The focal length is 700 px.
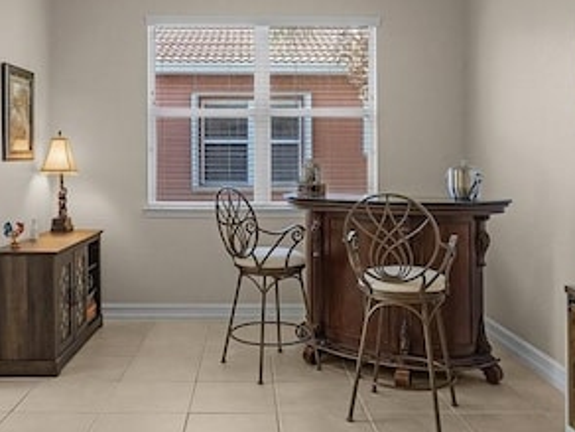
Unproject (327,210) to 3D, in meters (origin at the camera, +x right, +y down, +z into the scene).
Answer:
(0.22, -0.04, 4.16)

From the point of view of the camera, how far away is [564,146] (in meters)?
4.08

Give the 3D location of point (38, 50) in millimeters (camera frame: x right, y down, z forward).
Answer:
(-1871, -1240, 4943)

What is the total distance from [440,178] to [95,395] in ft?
10.7

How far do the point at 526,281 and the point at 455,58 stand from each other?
1.97 m

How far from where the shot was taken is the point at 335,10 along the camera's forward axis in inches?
219

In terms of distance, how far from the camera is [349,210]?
13.2ft

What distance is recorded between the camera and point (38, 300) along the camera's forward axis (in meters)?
4.03

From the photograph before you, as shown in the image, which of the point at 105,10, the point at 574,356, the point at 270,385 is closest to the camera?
the point at 574,356

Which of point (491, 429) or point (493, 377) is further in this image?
point (493, 377)

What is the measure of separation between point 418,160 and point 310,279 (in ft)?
6.00

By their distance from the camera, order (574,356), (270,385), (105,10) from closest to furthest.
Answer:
(574,356)
(270,385)
(105,10)

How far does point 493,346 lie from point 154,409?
252cm

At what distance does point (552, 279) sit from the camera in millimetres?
4272

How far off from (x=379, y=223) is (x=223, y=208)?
1.88 m

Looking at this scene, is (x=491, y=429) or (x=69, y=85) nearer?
(x=491, y=429)

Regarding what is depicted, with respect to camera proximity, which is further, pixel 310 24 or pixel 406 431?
pixel 310 24

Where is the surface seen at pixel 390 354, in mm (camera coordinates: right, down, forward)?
(559, 762, 4145)

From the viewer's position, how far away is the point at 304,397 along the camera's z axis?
153 inches

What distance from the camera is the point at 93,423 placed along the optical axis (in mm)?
3411

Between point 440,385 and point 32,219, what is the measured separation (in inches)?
111

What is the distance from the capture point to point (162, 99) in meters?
5.56

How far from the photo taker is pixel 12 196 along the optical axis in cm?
435
